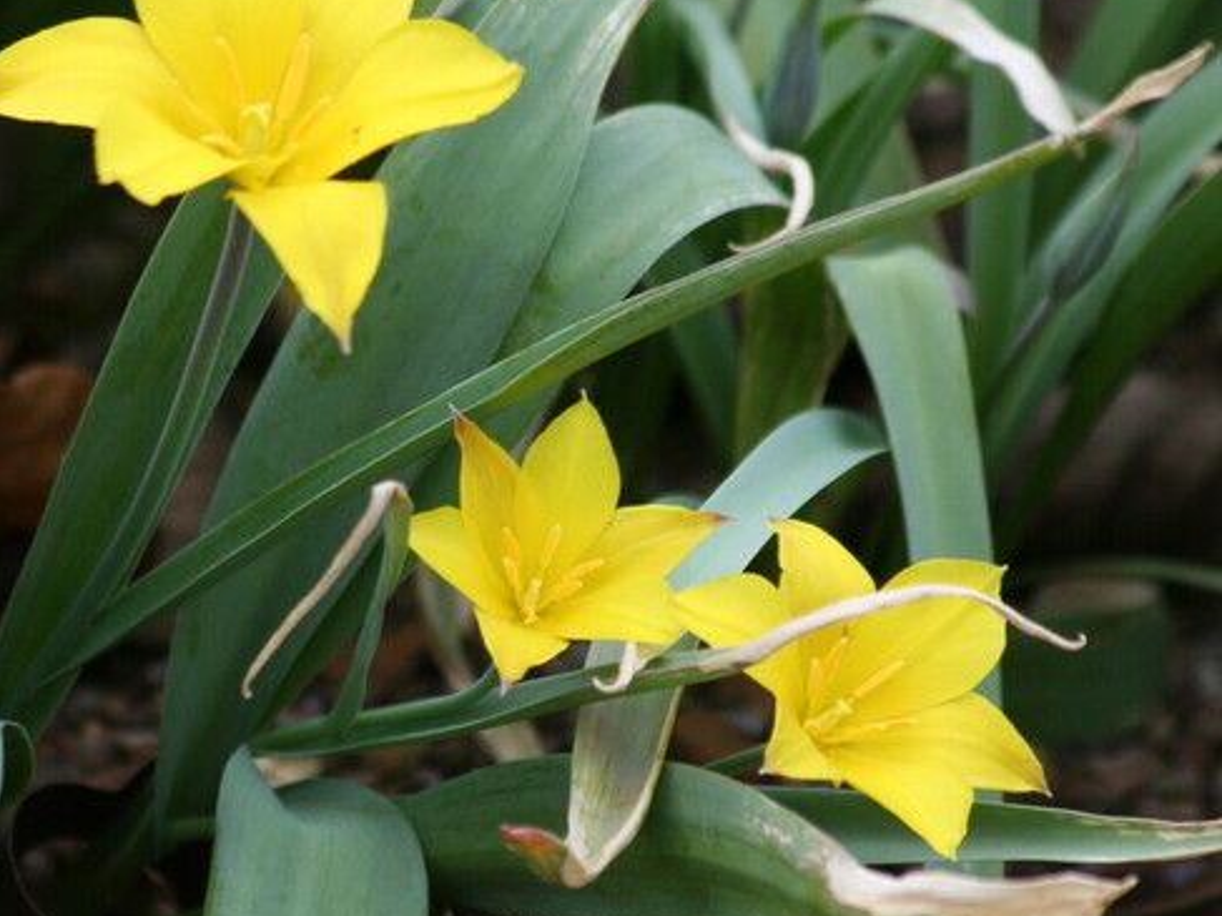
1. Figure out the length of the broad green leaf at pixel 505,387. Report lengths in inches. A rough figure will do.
8 inches
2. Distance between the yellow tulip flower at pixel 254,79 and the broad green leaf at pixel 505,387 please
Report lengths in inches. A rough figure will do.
3 inches
